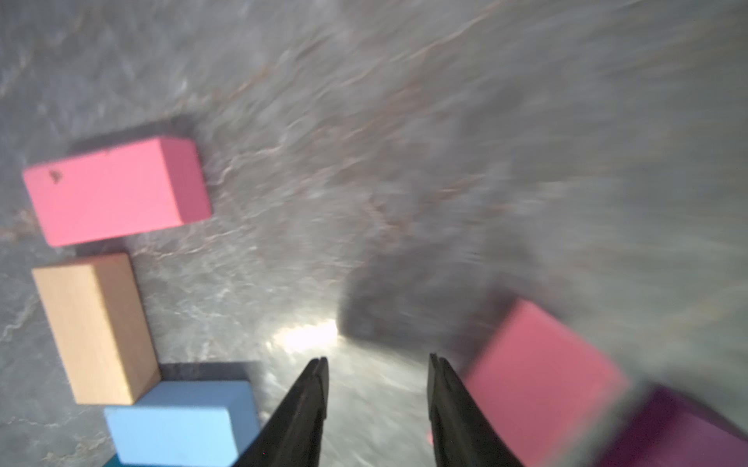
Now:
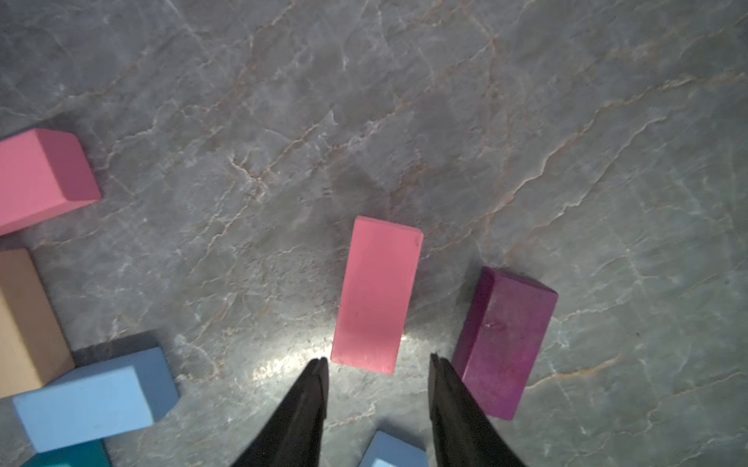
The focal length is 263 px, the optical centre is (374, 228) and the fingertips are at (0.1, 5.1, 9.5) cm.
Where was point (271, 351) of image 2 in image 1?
[367, 412]
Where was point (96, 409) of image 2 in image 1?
[183, 439]
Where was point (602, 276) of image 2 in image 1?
out of view
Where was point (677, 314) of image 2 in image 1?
out of view
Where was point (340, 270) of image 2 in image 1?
[469, 348]
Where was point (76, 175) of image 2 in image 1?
[192, 193]
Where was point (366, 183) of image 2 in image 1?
[525, 256]
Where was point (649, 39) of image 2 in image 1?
out of view
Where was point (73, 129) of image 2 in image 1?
[191, 135]
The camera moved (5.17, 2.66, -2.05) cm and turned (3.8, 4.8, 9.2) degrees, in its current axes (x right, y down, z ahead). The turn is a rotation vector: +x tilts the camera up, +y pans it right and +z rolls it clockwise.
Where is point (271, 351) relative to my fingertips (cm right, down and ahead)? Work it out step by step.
In image 1: (367, 412)
Lens distortion: small
Corrected for the turn = (367, 412) rotated by (-3.8, -4.8, -9.2) degrees = (377, 440)
Disparity in x = 377 - 271 = 106 px
Pixels from centre = 377 - 374 = 3 px
Depth = (focal length × move right - pixels from centre × move ahead) / disparity = (263 × 5.17 - 3 × (-2.05)) / 106 = (1359.71 - (-6.15)) / 106 = 1365.86 / 106 = 12.9 cm
Right of the camera ≈ -5.1 cm
Down from the camera ≈ 5.7 cm
From the fingertips = (right, down, depth) - fingertips = (-5.1, 5.7, 12.9) - (0.1, 5.1, 9.5) = (-5.2, 0.6, 3.4) cm
Would the fingertips close on that exact spot? no
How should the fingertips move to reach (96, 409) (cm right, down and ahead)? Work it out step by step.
In image 1: (183, 439)
Lens distortion: small
Corrected for the turn = (183, 439) rotated by (-3.8, -4.8, -9.2) degrees = (177, 519)
Disparity in y = 519 - 409 = 110 px
Pixels from centre = 519 - 228 = 291 px
Depth = (focal length × move down - pixels from centre × move ahead) / disparity = (263 × 2.66 - 291 × (-2.05)) / 110 = (699.58 - (-596.55)) / 110 = 1296.13 / 110 = 11.8 cm
Right of the camera ≈ -12.5 cm
Down from the camera ≈ 7.6 cm
From the fingertips = (right, down, depth) - fingertips = (-12.5, 7.6, 11.8) - (0.1, 5.1, 9.5) = (-12.6, 2.5, 2.3) cm
Would the fingertips close on that exact spot? no
